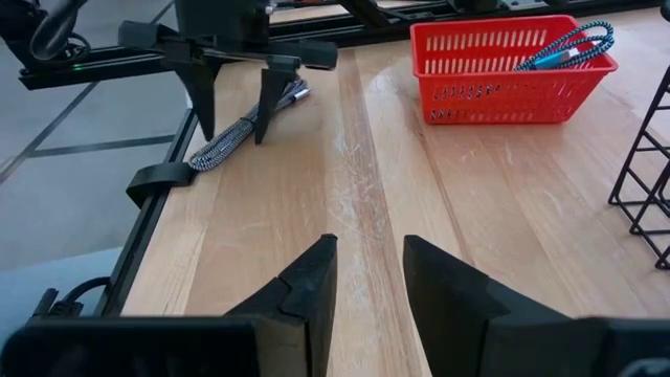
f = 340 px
i need the depth for the black frame rail located at (157, 209)
Measure in millimetres. Digits only.
Answer:
278
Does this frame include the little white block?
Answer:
No.
